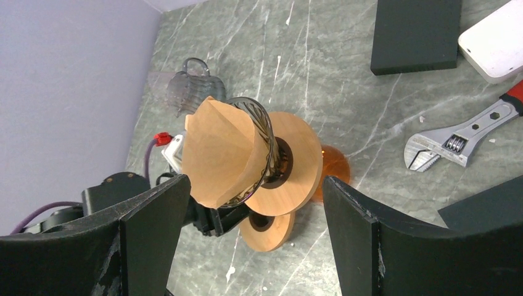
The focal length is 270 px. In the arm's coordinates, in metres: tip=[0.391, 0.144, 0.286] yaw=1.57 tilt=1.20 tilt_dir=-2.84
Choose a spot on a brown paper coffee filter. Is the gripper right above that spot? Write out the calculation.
Brown paper coffee filter: at (219, 150)
Where the gripper would land: (388, 197)
Offset right in the picture ~ -0.126 m
Offset up in the picture ~ 0.049 m
Picture right, in the arm's axes = (cos(yaw), sin(yaw)) = (cos(1.57), sin(1.57)) = (0.001, 1.000)
Picture up, in the arm's axes = (-sin(yaw), cos(yaw)) = (-1.000, 0.001)
Move = offset right * picture right + offset up * picture up = -0.126 * (0.001, 1.000) + 0.049 * (-1.000, 0.001) = (-0.049, -0.126) m
New position = tip + move = (0.391, 0.144) + (-0.049, -0.126) = (0.342, 0.018) m
Length of the move = sqrt((-0.049)**2 + (-0.126)**2) = 0.135 m
Lined up (within 0.02 m)? 0.135 >= 0.02, so no
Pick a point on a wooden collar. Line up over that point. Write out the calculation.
Wooden collar: at (296, 166)
Where the gripper would land: (388, 197)
Offset right in the picture ~ -0.055 m
Offset up in the picture ~ 0.030 m
Picture right, in the arm's axes = (cos(yaw), sin(yaw)) = (cos(1.57), sin(1.57)) = (0.001, 1.000)
Picture up, in the arm's axes = (-sin(yaw), cos(yaw)) = (-1.000, 0.001)
Move = offset right * picture right + offset up * picture up = -0.055 * (0.001, 1.000) + 0.030 * (-1.000, 0.001) = (-0.030, -0.055) m
New position = tip + move = (0.391, 0.144) + (-0.030, -0.055) = (0.361, 0.089) m
Length of the move = sqrt((-0.030)**2 + (-0.055)**2) = 0.063 m
Lined up already (within 0.02 m)? 0.063 >= 0.02, so no
